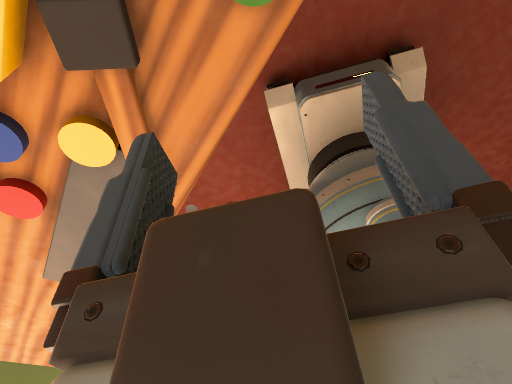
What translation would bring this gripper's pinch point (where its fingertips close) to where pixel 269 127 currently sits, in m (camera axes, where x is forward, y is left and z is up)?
(1.225, -0.055, 0.241)

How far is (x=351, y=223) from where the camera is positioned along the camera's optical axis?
873mm

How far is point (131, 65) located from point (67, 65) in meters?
0.047

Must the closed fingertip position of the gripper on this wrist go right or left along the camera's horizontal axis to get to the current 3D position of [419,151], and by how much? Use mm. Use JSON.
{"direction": "right", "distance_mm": 47}

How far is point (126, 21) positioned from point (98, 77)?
0.060m

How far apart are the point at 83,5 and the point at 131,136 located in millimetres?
116

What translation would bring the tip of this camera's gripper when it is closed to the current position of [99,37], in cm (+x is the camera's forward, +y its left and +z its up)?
(8.1, 11.4, 8.1)

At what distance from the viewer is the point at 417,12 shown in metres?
1.100

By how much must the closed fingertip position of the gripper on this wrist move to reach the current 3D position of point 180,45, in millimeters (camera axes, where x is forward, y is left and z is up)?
(114, 64, 91)

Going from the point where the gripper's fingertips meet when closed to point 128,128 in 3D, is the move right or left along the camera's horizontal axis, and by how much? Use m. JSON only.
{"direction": "left", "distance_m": 0.120}

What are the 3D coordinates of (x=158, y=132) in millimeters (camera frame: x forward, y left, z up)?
(326, 96, 59)

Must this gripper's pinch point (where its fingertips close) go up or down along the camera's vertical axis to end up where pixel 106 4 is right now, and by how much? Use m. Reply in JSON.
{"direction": "up", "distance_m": 0.097}

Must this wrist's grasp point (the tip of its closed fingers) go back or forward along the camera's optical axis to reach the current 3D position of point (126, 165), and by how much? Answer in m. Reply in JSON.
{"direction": "back", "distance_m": 0.018}

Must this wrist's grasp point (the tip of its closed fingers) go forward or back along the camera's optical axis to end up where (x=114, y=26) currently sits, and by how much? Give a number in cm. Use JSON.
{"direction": "forward", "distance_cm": 7.6}

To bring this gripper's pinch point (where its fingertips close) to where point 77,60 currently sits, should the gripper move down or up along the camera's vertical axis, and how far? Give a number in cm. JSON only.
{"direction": "up", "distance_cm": 6.9}

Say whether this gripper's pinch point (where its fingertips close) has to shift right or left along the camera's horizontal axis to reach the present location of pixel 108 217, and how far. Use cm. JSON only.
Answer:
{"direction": "left", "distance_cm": 5.3}

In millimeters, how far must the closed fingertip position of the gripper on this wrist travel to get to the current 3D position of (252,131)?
1255

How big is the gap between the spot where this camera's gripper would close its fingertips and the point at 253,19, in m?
0.148

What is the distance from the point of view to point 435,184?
89 millimetres

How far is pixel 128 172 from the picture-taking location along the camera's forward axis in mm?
132
